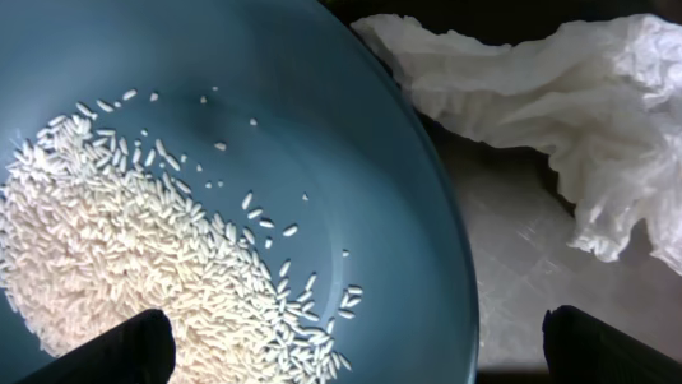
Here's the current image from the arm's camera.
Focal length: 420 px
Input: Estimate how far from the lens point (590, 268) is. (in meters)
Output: Approx. 0.135 m.
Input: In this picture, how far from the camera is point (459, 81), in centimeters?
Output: Approx. 11.0 cm.
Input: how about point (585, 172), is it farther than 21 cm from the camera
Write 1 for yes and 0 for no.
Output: 0
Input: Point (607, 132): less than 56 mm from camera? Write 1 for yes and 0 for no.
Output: 0
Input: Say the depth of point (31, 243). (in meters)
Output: Approx. 0.162 m.
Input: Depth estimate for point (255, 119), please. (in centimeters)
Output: Approx. 14.0 cm.
